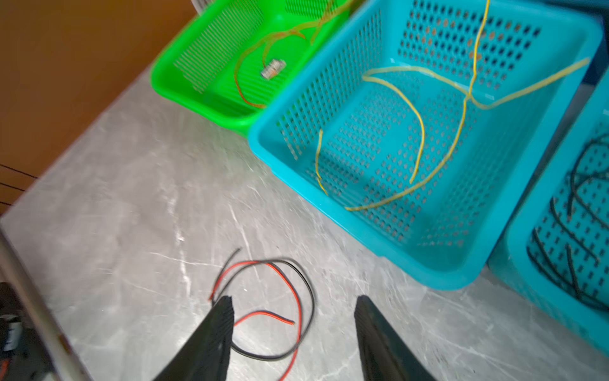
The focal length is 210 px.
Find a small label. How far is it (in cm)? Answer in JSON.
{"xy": [276, 65], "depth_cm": 46.4}
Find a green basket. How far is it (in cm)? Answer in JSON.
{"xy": [193, 78], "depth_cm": 43.5}
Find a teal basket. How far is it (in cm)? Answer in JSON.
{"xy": [434, 232], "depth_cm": 25.3}
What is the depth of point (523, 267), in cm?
16.5
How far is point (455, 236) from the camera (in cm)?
20.6
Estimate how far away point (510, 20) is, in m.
0.28
